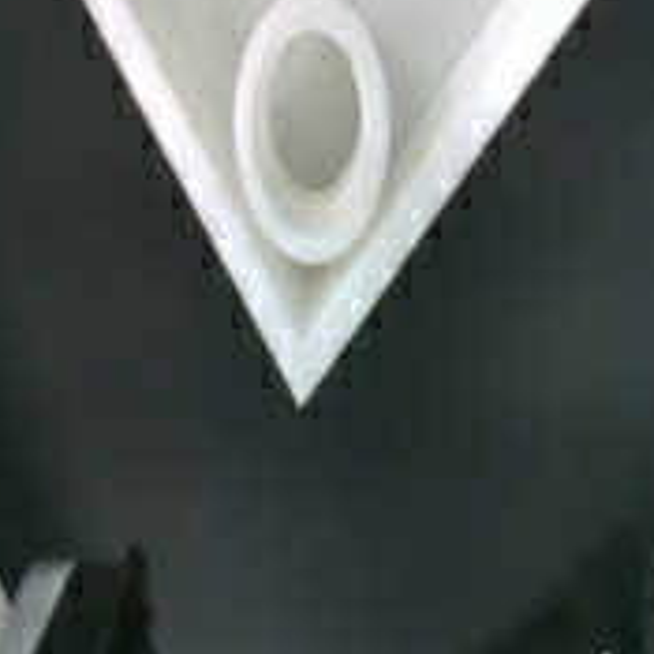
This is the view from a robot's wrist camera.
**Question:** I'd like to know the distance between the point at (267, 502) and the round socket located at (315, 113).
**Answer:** Best guess: 64 mm.

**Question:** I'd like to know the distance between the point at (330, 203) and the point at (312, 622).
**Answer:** Best guess: 74 mm.

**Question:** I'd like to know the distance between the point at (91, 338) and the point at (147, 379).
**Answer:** Best guess: 15 mm.

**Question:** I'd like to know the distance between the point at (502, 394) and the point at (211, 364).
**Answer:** Best guess: 82 mm.

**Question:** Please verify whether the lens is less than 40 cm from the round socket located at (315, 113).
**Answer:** yep

